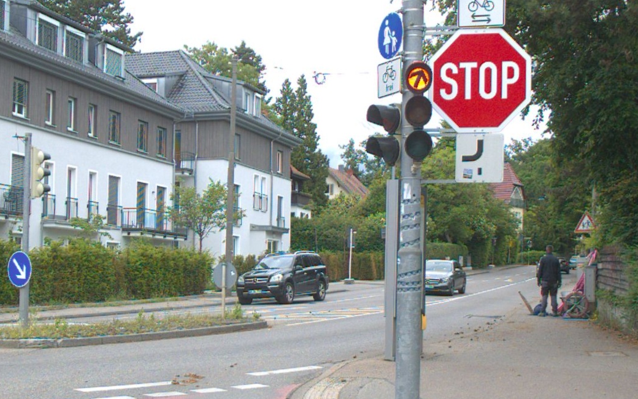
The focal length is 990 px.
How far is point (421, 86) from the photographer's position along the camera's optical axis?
8926 millimetres

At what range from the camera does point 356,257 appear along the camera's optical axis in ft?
210

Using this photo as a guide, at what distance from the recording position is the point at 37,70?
4170 cm

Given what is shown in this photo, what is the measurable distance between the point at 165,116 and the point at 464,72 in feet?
148

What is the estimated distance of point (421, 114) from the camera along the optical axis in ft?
28.8

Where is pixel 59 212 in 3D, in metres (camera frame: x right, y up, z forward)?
(-11.38, -0.51, 42.83)

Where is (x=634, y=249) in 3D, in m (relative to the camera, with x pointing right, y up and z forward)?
(5.94, -0.91, 19.25)

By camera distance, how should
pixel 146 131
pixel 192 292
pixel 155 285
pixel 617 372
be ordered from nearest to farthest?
pixel 617 372 → pixel 155 285 → pixel 192 292 → pixel 146 131

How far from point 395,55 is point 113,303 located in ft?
84.3

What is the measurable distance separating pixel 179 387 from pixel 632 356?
7.25 metres

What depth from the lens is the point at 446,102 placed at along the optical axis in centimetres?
910

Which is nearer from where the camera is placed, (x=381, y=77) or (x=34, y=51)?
(x=381, y=77)

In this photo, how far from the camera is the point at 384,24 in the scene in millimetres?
9145

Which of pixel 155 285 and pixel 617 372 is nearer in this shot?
pixel 617 372

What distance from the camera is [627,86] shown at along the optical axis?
1881 cm

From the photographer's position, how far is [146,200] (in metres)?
50.9

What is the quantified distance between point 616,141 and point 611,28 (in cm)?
217

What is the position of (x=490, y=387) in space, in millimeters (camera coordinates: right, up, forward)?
(2080, -2185, 12160)

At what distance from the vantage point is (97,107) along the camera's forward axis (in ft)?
152

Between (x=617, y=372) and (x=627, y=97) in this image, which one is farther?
(x=627, y=97)

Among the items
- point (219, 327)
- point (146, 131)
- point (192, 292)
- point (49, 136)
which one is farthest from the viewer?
point (146, 131)

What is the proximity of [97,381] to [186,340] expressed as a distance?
6.37 meters

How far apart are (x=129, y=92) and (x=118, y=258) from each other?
428 inches
